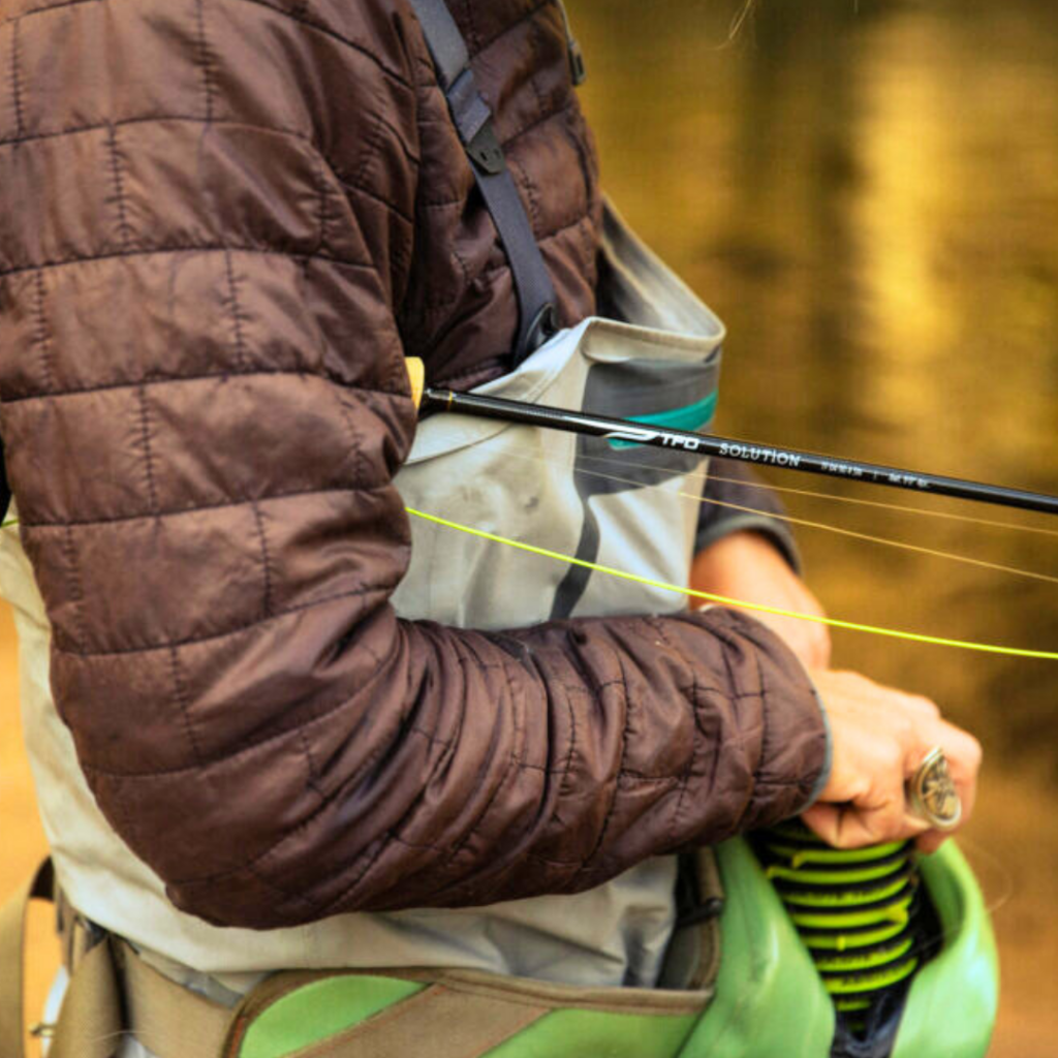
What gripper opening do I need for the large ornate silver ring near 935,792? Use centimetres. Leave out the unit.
2.0
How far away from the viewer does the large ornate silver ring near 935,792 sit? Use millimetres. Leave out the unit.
883
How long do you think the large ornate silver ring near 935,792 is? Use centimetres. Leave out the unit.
3.2
